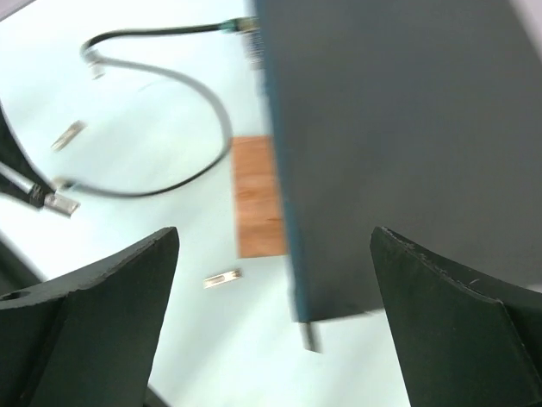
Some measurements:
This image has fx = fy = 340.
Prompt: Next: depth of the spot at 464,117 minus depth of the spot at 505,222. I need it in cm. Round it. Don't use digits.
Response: four centimetres

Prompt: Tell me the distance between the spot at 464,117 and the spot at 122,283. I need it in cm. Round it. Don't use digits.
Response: thirty-two centimetres

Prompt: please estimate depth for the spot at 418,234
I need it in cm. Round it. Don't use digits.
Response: twenty-six centimetres

